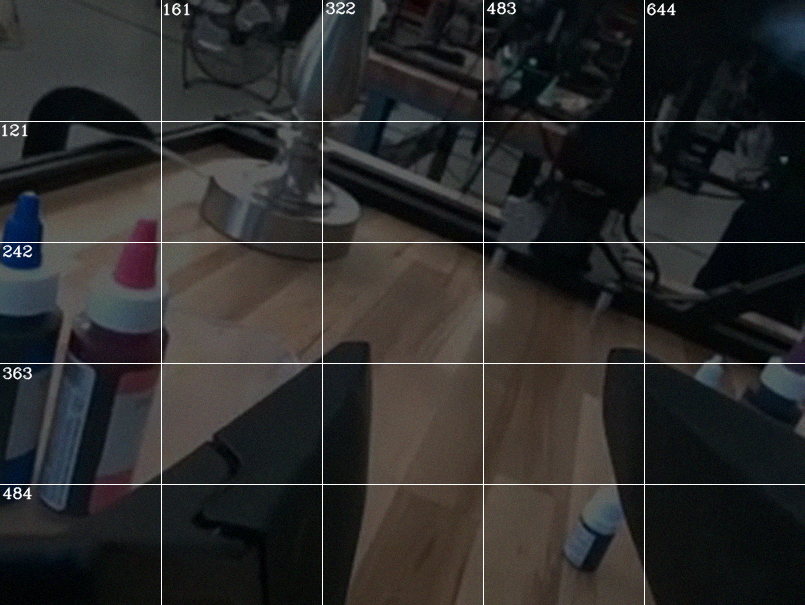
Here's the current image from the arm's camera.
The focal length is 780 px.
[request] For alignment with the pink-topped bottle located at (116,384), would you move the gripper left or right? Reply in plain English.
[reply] Left, no doubt.
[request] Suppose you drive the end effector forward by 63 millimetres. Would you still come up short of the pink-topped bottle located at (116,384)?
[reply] Yes
